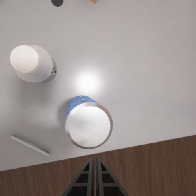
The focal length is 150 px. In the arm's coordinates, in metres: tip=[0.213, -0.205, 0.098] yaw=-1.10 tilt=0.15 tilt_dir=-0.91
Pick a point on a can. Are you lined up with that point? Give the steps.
Can: pixel (87, 123)
Where the gripper would land: (87, 138)
Error right in the picture ≈ 0.000 m
Error up in the picture ≈ 0.018 m
Picture right, in the arm's axes = (cos(yaw), sin(yaw)) = (cos(-1.10), sin(-1.10)) = (0.454, -0.891)
Picture up, in the arm's axes = (-sin(yaw), cos(yaw)) = (0.891, 0.454)
Move = error right × picture right + error up × picture up = 0.000 × (0.454, -0.891) + 0.018 × (0.891, 0.454) = (0.016, 0.008) m
Target = tip + move = (0.213, -0.205) + (0.016, 0.008) = (0.229, -0.197) m
Length of the move = √(0.016² + 0.008²) = 0.018 m
Lined up (within 0.02 m)? 0.018 < 0.02, so yes
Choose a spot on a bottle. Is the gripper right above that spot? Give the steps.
Bottle: pixel (33, 64)
Where the gripper would land: (87, 138)
Error right in the picture ≈ -0.058 m
Error up in the picture ≈ 0.081 m
Picture right, in the arm's axes = (cos(yaw), sin(yaw)) = (cos(-1.10), sin(-1.10)) = (0.454, -0.891)
Picture up, in the arm's axes = (-sin(yaw), cos(yaw)) = (0.891, 0.454)
Move = error right × picture right + error up × picture up = -0.058 × (0.454, -0.891) + 0.081 × (0.891, 0.454) = (0.046, 0.088) m
Target = tip + move = (0.213, -0.205) + (0.046, 0.088) = (0.259, -0.117) m
Length of the move = √(0.046² + 0.088²) = 0.099 m
Lined up (within 0.02 m)? 0.099 ≥ 0.02, so no
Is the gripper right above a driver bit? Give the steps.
Driver bit: pixel (30, 145)
Where the gripper would land: (87, 138)
Error right in the picture ≈ -0.097 m
Error up in the picture ≈ -0.053 m
Picture right, in the arm's axes = (cos(yaw), sin(yaw)) = (cos(-1.10), sin(-1.10)) = (0.454, -0.891)
Picture up, in the arm's axes = (-sin(yaw), cos(yaw)) = (0.891, 0.454)
Move = error right × picture right + error up × picture up = -0.097 × (0.454, -0.891) + (-0.053) × (0.891, 0.454) = (-0.091, 0.062) m
Target = tip + move = (0.213, -0.205) + (-0.091, 0.062) = (0.122, -0.143) m
Length of the move = √((-0.091)² + 0.062²) = 0.110 m
Lined up (within 0.02 m)? 0.110 ≥ 0.02, so no
